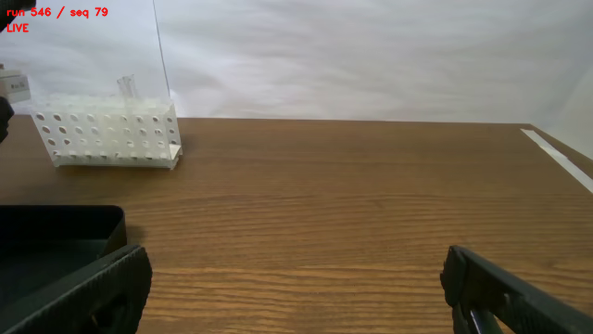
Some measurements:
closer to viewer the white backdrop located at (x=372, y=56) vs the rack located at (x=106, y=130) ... The rack.
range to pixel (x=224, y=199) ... 403 mm.
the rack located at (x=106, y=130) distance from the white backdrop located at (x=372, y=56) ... 471 mm.
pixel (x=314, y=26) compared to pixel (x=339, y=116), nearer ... Pixel (x=314, y=26).
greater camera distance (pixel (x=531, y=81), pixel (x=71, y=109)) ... Pixel (x=531, y=81).
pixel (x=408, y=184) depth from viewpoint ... 450 mm.
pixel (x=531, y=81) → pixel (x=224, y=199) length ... 660 mm.
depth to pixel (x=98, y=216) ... 317 mm.
